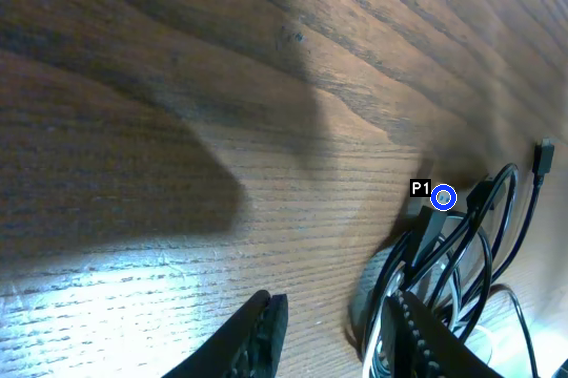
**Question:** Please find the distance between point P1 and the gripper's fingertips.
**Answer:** I estimate 0.089 m.

